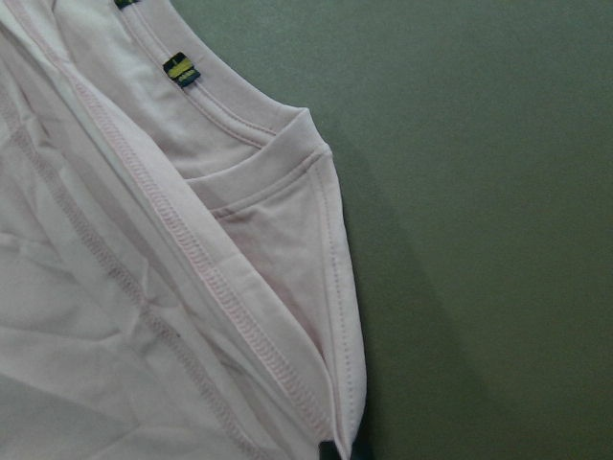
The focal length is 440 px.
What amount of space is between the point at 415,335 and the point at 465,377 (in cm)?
2.5

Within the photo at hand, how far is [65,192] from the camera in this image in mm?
201

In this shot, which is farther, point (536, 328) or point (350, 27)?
point (350, 27)

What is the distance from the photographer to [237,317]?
0.17m

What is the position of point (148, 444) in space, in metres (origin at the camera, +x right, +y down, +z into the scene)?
(-0.066, 0.089, 0.183)

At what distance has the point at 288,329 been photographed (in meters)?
0.17

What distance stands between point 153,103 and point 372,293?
13.4cm

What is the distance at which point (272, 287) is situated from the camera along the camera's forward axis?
19.1 centimetres

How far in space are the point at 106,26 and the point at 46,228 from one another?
0.10 m

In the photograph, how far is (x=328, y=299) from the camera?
0.18 meters

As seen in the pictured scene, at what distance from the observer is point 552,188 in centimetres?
18.8

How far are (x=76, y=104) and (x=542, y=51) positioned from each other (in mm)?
214

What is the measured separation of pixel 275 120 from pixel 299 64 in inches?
1.18

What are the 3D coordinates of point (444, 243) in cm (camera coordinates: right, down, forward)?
(5.8, 0.6, 18.8)

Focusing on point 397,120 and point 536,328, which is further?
point 397,120

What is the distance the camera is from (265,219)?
0.20 meters

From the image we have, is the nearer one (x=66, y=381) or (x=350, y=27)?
(x=66, y=381)

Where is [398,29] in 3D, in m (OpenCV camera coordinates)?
(0.043, -0.093, 0.207)

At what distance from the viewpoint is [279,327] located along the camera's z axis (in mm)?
175

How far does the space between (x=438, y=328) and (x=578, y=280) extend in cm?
6.0

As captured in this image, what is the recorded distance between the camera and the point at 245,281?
17.9 centimetres
